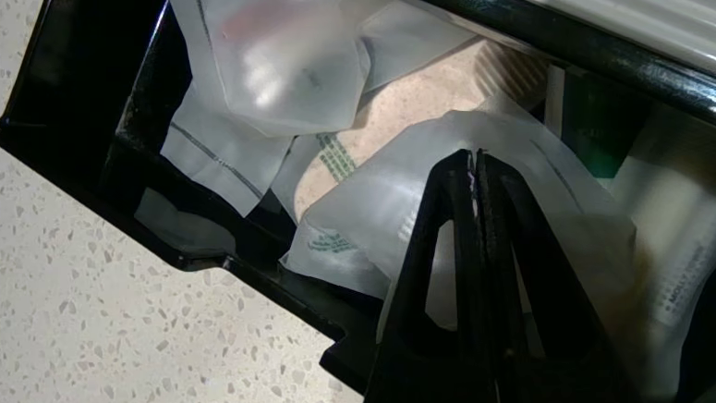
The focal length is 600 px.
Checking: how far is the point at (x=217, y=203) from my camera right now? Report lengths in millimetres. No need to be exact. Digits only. 193
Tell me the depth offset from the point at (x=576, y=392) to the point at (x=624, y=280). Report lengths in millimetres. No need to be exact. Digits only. 51
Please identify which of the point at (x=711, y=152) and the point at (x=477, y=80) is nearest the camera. point at (x=711, y=152)
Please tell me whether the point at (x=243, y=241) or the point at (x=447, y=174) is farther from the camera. point at (x=243, y=241)
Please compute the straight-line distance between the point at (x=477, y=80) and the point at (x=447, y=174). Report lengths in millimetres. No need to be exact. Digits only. 53
